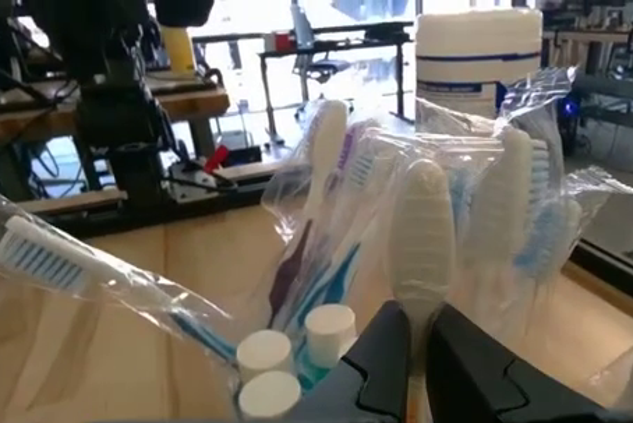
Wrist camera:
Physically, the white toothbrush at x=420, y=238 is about forty-six millimetres in length.
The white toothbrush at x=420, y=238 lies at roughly ninety-eight millimetres from the camera.
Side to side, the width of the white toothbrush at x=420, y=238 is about fourteen millimetres.
